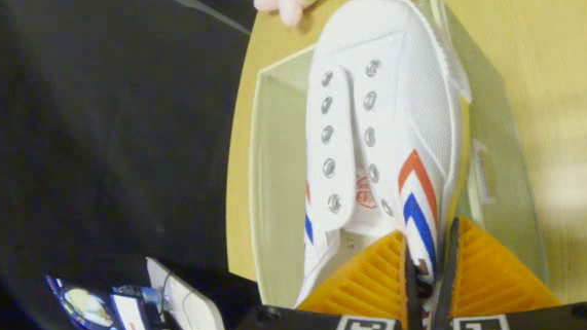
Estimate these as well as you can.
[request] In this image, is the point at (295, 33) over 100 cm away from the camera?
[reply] No.
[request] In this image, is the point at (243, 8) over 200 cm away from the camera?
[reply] No.
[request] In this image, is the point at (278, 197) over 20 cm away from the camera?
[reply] Yes.
